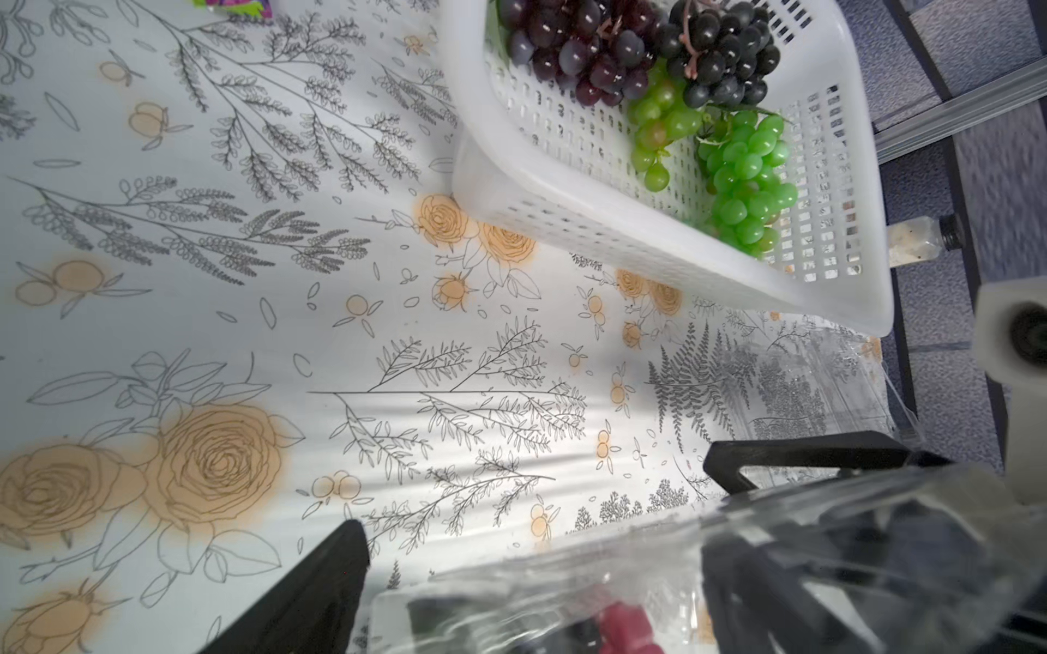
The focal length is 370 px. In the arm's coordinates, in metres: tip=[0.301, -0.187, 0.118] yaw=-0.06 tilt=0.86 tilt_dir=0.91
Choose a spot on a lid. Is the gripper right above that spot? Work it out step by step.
Lid: pixel (565, 565)
Where the gripper would land: (413, 475)
Gap right in the picture ≈ 0.091 m
Gap up in the picture ≈ -0.056 m
Picture right, in the arm's axes = (cos(yaw), sin(yaw)) = (cos(-0.06), sin(-0.06)) = (0.998, -0.060)
Picture up, in the arm's axes = (-sin(yaw), cos(yaw)) = (0.060, 0.998)
Move = gap right × picture right + gap up × picture up = 0.091 × (0.998, -0.060) + (-0.056) × (0.060, 0.998) = (0.087, -0.061) m
New position = tip + move = (0.301, -0.187) + (0.087, -0.061) = (0.388, -0.248) m
Distance to move = √(0.087² + (-0.061)²) = 0.106 m
Lined up (within 0.02 m)? 0.106 ≥ 0.02, so no
